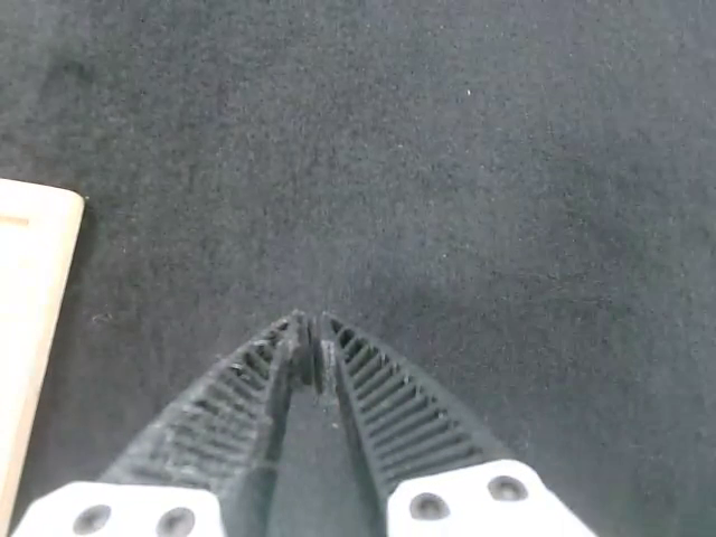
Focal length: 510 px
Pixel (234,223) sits 16.4 cm from the camera.
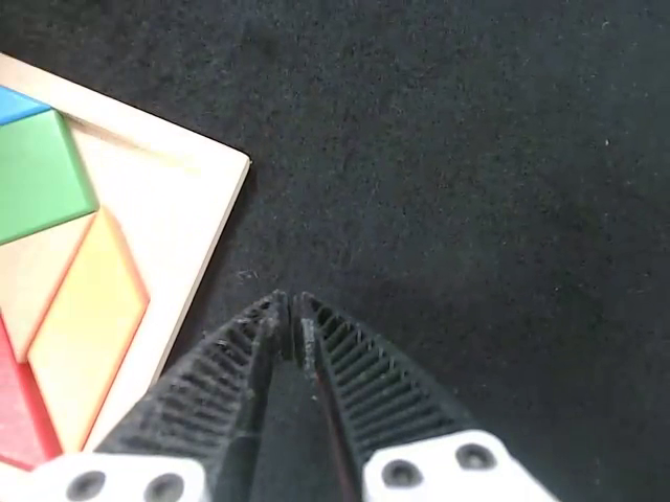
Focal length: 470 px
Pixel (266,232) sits 15.9 cm from the camera.
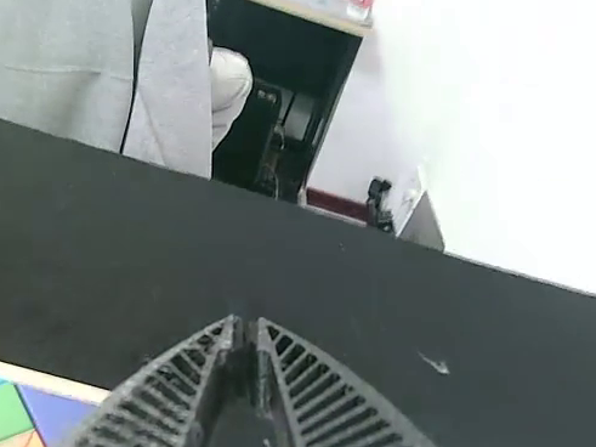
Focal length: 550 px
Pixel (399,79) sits 175.4 cm from the camera.
